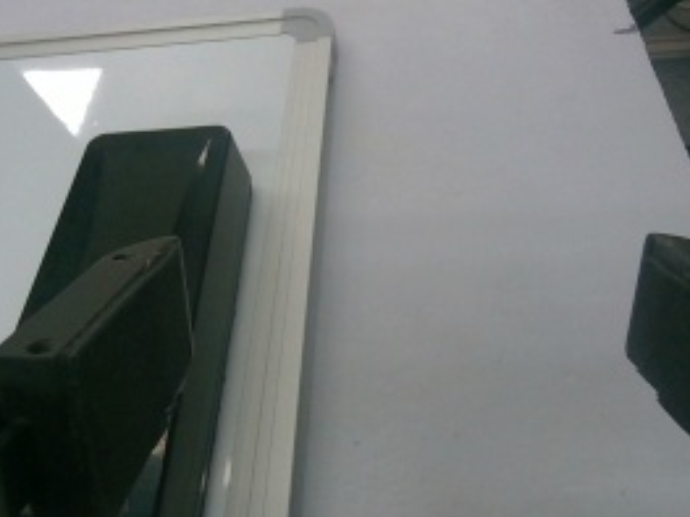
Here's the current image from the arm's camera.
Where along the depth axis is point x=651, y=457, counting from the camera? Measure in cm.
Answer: About 14.9 centimetres.
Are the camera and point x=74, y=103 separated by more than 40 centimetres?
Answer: No.
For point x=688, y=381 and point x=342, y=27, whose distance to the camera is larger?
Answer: Point x=342, y=27.
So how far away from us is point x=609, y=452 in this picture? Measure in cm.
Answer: About 15.2 centimetres.
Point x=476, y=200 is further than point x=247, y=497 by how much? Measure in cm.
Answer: About 6.0 centimetres.
